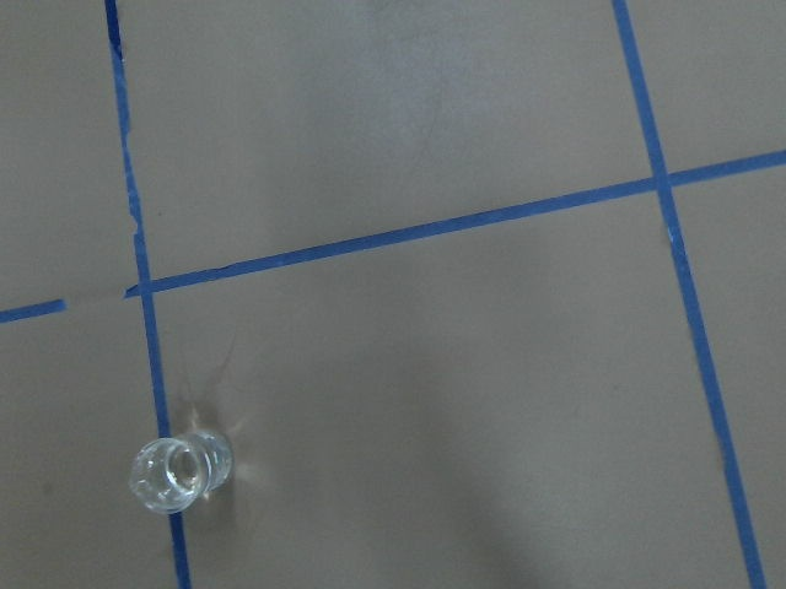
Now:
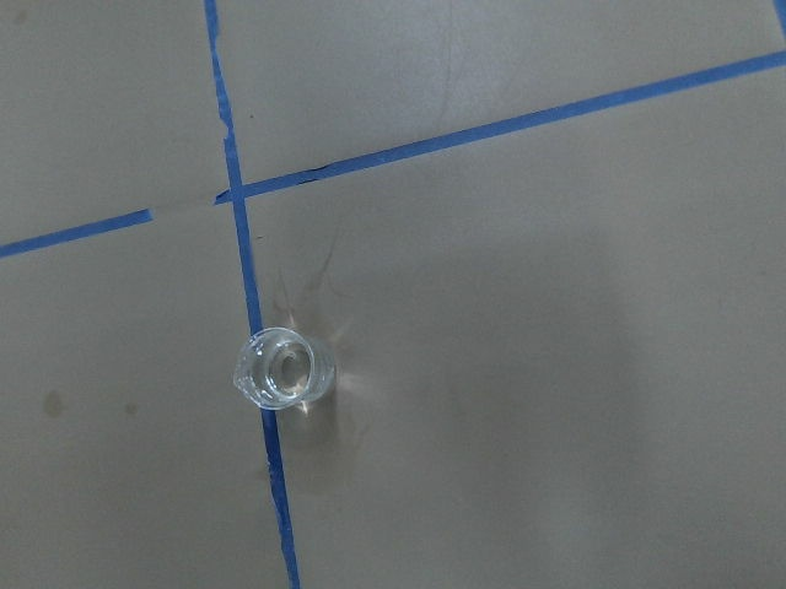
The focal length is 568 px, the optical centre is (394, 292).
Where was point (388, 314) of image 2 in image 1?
[283, 410]
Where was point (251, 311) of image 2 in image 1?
[157, 401]
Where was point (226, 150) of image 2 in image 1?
[135, 246]
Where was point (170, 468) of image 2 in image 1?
[83, 545]
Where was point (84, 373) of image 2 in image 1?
[3, 454]
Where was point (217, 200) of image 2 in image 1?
[127, 294]
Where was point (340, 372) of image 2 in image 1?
[238, 462]
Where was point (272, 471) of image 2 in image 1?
[175, 552]
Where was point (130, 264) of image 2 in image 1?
[46, 352]
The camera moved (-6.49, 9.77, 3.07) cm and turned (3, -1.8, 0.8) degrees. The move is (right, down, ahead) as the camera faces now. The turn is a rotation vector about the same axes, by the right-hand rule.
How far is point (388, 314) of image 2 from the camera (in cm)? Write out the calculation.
Match in image 1: (283, 410)
Lens distortion: small
With the camera's turn undone = (283, 410) rotated by (-3, 1.8, -0.8) degrees = (302, 442)
Parallax in y = 442 - 314 = 128 px
Pixels from centre = 442 - 292 = 150 px
Depth = (focal length · move down - pixels from centre · move ahead) / parallax = (568 · 9.77 - 150 · 3.07) / 128 = (5549.36 - 460.5) / 128 = 5088.86 / 128 = 39.8 cm
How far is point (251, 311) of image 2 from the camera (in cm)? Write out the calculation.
Match in image 1: (157, 401)
Lens distortion: small
With the camera's turn undone = (157, 401) rotated by (-3, 1.8, -0.8) degrees = (177, 434)
Parallax in y = 434 - 311 = 123 px
Pixels from centre = 434 - 292 = 142 px
Depth = (focal length · move down - pixels from centre · move ahead) / parallax = (568 · 9.77 - 142 · 3.07) / 123 = (5549.36 - 435.94) / 123 = 5113.42 / 123 = 41.6 cm
